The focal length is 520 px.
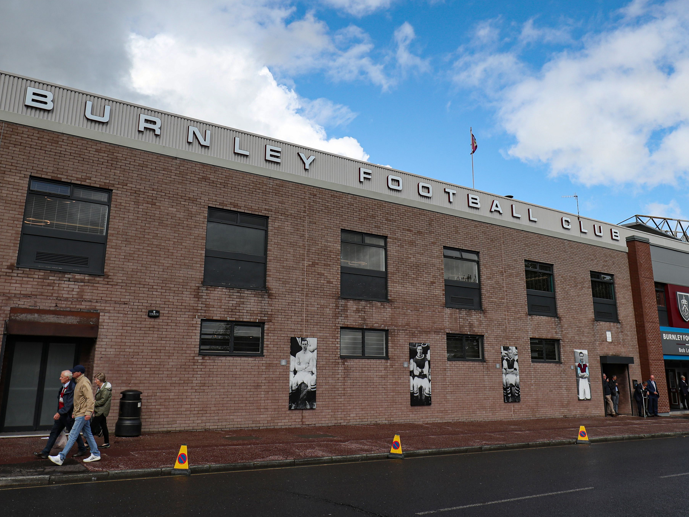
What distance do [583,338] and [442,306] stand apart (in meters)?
7.84

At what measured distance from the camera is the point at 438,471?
9776 mm

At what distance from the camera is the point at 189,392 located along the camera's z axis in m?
14.1

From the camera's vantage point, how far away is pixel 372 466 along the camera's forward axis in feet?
34.0

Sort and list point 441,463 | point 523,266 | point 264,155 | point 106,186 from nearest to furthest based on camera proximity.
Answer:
1. point 441,463
2. point 106,186
3. point 264,155
4. point 523,266

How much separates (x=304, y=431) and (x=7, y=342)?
7835 mm

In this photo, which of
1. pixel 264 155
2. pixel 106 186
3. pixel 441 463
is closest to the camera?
pixel 441 463

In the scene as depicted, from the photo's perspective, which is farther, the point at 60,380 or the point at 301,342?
the point at 301,342

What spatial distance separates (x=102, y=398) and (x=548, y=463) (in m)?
9.87

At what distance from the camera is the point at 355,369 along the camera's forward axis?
16887 mm

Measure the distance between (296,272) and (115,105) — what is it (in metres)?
7.06

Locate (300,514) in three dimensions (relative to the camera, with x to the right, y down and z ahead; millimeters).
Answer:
(-546, 3203, 6553)

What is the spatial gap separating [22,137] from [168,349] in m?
6.50

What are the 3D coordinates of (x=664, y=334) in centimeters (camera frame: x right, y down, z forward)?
(1560, 370, 2519)

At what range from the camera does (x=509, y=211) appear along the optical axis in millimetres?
22368

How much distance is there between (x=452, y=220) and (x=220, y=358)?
34.3ft

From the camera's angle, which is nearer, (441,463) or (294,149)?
(441,463)

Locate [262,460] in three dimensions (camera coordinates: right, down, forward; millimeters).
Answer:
(-1591, 3905, 10161)

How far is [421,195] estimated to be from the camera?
20.2 m

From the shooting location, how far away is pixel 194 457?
399 inches

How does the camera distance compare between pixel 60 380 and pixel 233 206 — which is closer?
pixel 60 380

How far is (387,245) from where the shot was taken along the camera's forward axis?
18539mm

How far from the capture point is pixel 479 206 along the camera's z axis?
2147 cm
